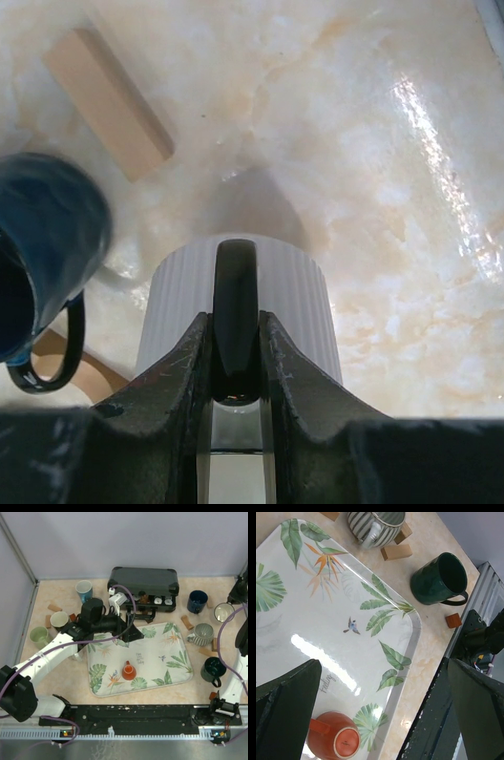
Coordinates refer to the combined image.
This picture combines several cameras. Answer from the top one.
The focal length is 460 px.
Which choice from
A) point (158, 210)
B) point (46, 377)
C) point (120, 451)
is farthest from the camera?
point (46, 377)

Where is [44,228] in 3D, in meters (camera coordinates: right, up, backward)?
(-0.094, 0.011, -0.205)

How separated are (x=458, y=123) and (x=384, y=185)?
0.146ft

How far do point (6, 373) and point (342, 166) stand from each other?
0.934ft

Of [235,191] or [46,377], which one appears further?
[46,377]

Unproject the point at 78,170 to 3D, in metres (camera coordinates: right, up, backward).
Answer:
(-0.098, 0.046, -0.257)

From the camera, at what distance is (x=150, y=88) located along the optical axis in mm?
234

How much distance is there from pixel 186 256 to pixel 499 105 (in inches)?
6.34

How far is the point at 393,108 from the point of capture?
21.9cm

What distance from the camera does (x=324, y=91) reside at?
0.726 ft

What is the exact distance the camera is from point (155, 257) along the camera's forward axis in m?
0.274

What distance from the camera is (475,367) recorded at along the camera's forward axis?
270 mm

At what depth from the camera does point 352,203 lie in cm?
24.1

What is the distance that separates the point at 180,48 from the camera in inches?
8.82

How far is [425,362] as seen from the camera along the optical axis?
0.274 m

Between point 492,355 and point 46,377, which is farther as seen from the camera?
point 46,377

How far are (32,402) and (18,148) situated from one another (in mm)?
196
